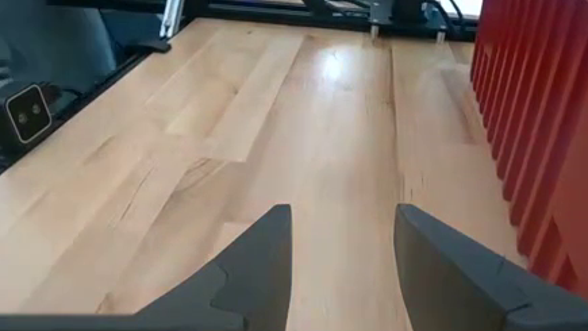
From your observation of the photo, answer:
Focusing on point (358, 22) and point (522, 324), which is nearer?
point (522, 324)

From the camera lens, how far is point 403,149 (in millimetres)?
423

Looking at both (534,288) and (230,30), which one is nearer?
(534,288)

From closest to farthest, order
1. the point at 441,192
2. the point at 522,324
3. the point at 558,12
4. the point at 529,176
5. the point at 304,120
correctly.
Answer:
the point at 522,324, the point at 558,12, the point at 529,176, the point at 441,192, the point at 304,120

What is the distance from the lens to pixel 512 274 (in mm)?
68

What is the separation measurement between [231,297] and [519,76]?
0.35 m

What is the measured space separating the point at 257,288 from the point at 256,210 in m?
0.28

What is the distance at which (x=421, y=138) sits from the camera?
0.44 m

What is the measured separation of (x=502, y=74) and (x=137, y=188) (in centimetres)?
34.2

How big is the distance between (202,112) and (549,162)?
0.33 meters

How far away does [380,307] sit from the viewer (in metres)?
0.27

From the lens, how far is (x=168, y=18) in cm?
66.5

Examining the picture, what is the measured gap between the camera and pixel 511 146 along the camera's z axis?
1.170 ft

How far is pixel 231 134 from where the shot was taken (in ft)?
1.43

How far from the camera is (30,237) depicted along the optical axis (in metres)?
0.31

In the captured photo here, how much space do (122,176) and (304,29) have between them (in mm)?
447

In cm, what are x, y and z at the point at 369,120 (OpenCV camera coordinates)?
(8.2, -4.8, 46.7)

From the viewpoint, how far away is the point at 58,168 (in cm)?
38.1

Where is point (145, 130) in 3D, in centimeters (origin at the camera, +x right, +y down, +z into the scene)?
(-14.8, -3.5, 43.7)

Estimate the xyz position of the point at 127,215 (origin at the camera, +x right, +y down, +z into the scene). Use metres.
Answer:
(-0.125, 0.038, 0.335)

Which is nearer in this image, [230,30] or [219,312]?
[219,312]

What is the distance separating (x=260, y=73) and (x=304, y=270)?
0.33 m

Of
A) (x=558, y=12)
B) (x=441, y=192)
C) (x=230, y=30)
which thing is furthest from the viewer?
(x=230, y=30)
